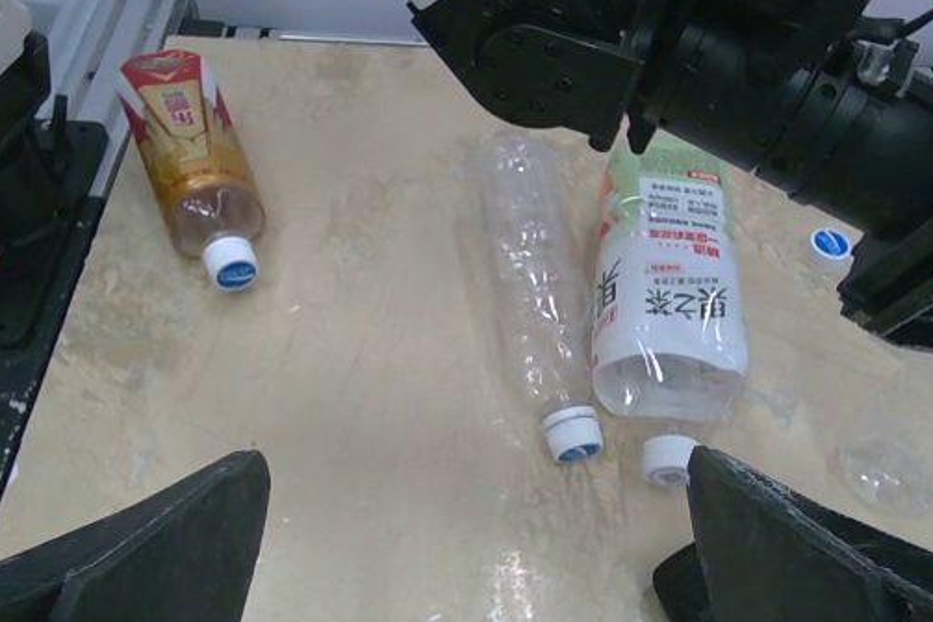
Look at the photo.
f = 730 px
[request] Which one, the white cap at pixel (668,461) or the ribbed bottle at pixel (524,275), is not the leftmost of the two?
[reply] the white cap
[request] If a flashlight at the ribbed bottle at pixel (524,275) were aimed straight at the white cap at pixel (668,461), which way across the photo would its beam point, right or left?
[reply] right
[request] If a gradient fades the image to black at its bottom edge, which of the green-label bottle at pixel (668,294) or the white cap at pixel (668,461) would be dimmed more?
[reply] the white cap
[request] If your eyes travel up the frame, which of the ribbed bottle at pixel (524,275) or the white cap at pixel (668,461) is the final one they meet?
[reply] the ribbed bottle
